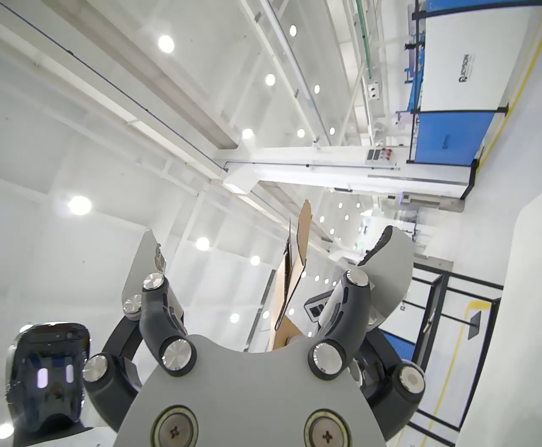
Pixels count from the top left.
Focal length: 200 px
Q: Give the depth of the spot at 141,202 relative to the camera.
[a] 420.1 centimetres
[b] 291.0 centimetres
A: b
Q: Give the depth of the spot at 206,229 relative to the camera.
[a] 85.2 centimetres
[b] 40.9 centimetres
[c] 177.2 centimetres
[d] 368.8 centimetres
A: d
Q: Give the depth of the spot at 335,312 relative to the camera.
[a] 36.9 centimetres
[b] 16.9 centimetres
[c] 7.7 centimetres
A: c
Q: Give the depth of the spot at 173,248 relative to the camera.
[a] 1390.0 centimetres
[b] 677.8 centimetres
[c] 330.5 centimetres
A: c
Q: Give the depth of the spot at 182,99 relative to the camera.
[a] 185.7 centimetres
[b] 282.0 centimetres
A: b
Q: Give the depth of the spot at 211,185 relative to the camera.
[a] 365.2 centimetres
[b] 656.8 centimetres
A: a
